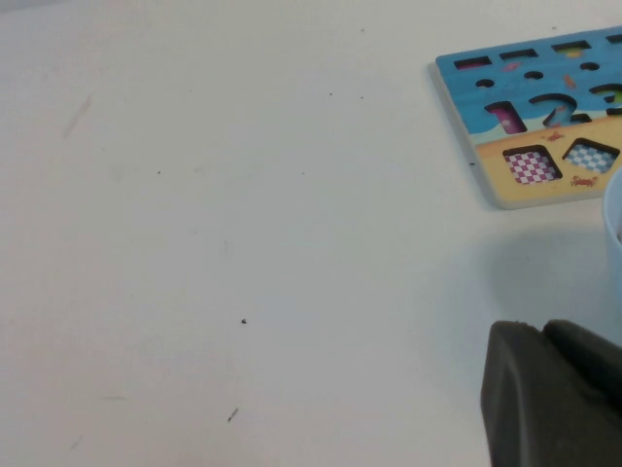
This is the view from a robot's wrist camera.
Let me know the depth of the spot at column 585, row 436. Report lengths in cm. A rough figure will do. In this image, the depth of the spot at column 585, row 436 is roughly 7 cm.
What distance separates the spot at column 277, row 378 from the camera? Report lengths in cm. A rough figure will do. The camera sees the spot at column 277, row 378 at a depth of 28 cm.
From this vantage point, how far off is the spot at column 532, row 220? Report lengths in cm. A rough figure will do. The image puts the spot at column 532, row 220 at a depth of 32 cm.
How far from the camera would you say the spot at column 145, row 128 is? Report lengths in cm. A rough figure will do. Measured from the camera, the spot at column 145, row 128 is 44 cm away.
Distance from the spot at column 145, row 128 to the spot at column 277, row 378? Report lengths in cm. A rough figure will do. distance from the spot at column 277, row 378 to the spot at column 145, row 128 is roughly 24 cm
How far apart are the spot at column 225, row 75 and the spot at column 585, row 436 in real space, point to point? Report lengths in cm. A rough figure will do. In the real scene, the spot at column 225, row 75 and the spot at column 585, row 436 are separated by 46 cm, point to point.
